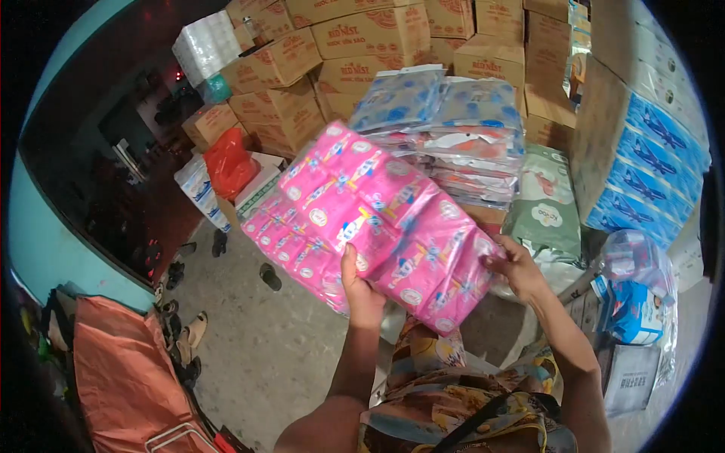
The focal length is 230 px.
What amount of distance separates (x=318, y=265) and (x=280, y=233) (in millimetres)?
168

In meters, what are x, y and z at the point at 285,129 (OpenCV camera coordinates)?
(-0.448, -0.536, 1.167)

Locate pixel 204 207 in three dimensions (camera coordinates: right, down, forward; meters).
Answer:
(-1.203, -0.132, 1.429)

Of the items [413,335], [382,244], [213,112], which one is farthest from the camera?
[213,112]

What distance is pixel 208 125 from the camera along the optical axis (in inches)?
46.55

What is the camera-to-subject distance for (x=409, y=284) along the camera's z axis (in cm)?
32.7

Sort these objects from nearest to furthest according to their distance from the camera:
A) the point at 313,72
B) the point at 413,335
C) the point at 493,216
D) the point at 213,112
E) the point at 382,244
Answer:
the point at 382,244
the point at 413,335
the point at 493,216
the point at 313,72
the point at 213,112

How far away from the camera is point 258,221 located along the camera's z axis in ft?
2.090

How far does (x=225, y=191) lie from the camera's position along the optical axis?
44.89 inches

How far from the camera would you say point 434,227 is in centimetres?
32.9

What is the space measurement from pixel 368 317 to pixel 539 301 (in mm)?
276

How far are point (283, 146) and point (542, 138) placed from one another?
1.361 m

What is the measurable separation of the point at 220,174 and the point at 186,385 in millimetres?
1387

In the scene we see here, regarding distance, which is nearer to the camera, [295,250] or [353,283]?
[353,283]

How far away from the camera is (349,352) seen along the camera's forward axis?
0.346m

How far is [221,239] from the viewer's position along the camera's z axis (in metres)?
1.599

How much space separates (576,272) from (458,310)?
0.606 m

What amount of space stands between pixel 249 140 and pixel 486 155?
163.9cm

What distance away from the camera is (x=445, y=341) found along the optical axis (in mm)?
489

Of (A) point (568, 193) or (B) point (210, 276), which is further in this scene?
(B) point (210, 276)

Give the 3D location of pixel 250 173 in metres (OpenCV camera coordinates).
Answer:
(-0.635, -0.284, 1.150)

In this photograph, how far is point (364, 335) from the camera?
1.135 feet
